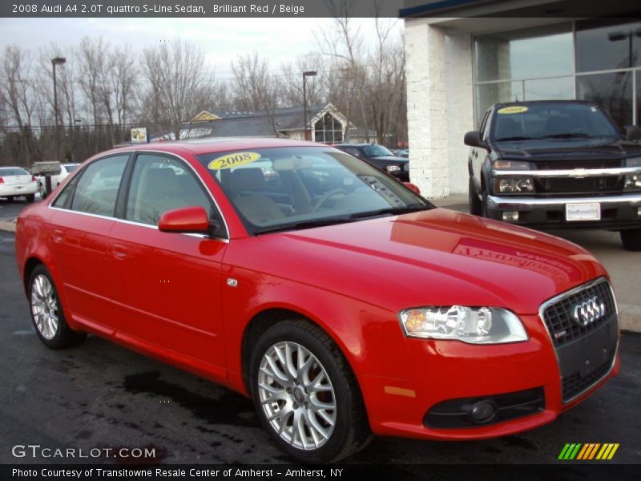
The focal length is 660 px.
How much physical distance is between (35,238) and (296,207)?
246 centimetres

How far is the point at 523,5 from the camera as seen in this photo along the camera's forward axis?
12086 mm

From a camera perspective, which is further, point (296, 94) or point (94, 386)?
point (296, 94)

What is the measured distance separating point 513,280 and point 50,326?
3.80 meters

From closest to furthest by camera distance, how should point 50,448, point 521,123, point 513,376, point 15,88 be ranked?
point 513,376 < point 50,448 < point 521,123 < point 15,88

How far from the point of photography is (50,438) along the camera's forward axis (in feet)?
12.0

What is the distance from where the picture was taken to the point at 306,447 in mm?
3205

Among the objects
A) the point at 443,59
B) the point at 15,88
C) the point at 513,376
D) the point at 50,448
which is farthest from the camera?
the point at 15,88

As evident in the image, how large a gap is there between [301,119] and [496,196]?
50307mm

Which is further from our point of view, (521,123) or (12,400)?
(521,123)

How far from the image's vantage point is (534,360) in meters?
2.83

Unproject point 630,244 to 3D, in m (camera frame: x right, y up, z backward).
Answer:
(3.64, -0.05, -7.77)

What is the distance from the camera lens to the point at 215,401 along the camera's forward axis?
412 cm

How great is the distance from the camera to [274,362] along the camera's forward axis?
331 cm

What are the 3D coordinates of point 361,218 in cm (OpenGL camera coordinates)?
(25, 13, -396)

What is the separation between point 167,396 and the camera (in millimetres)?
4223

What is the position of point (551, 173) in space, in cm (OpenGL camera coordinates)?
(246, 71, -705)

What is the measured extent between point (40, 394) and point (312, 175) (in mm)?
2280

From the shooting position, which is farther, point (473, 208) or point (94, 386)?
point (473, 208)

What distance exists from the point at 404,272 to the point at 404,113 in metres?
39.3

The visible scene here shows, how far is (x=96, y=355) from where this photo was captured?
5.13 meters

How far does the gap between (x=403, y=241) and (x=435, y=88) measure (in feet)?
38.0

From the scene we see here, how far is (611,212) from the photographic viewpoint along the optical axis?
22.9 feet
